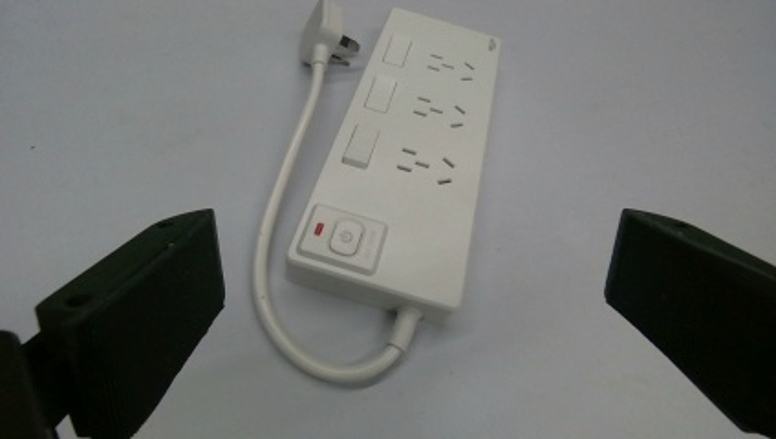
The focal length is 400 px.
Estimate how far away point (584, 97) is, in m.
0.313
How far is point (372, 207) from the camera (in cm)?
20.4
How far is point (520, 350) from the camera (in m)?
0.205
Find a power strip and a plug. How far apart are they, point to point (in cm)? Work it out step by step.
Power strip: pixel (377, 251), depth ≈ 19.1 cm
Plug: pixel (326, 46), depth ≈ 26.1 cm
Gap across the image ≈ 13.4 cm
Depth gap = 26.1 − 19.1 = 7.0 cm
Distance = √(gap across the image² + depth gap²) = √(13.4² + 7.0²) = 15.1 cm
